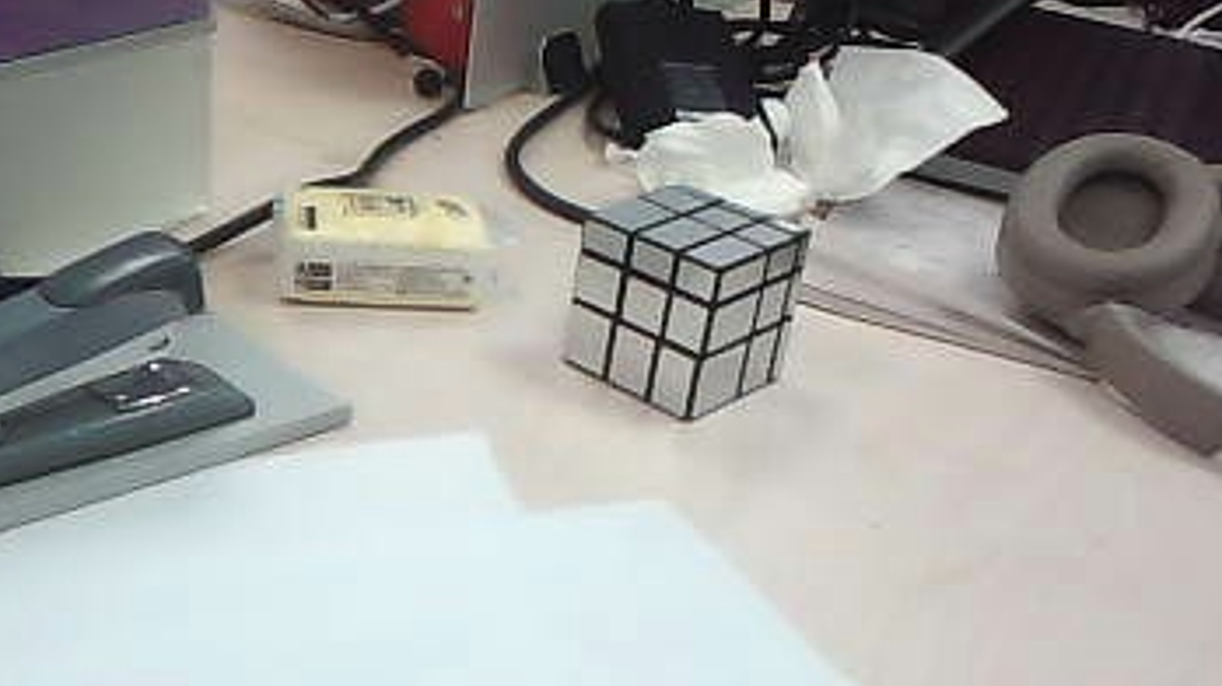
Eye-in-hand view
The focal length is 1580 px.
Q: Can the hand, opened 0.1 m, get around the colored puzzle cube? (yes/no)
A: Yes.
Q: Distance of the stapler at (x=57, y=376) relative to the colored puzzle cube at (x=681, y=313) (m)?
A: 0.205 m.
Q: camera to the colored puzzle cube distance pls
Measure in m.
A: 0.530 m.
